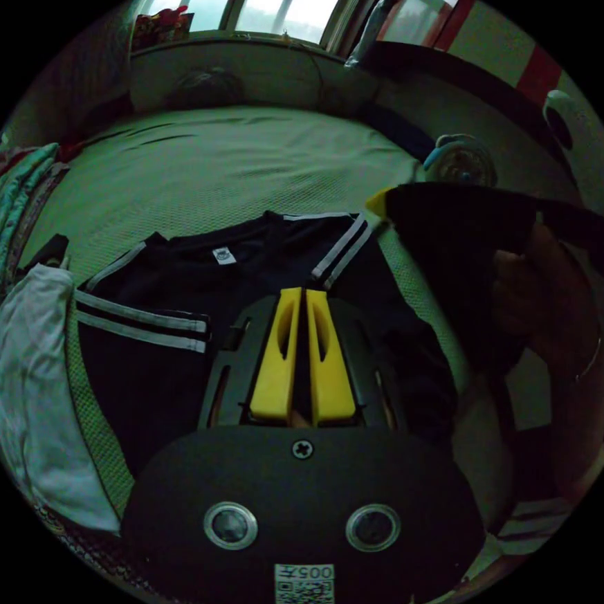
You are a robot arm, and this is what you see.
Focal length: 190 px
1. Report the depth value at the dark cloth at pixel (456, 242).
12.7 in
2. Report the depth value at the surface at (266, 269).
12.7 in
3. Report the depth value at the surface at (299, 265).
13.4 in
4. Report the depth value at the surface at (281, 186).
17.3 in
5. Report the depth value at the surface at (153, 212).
12.5 in
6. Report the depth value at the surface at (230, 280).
11.7 in
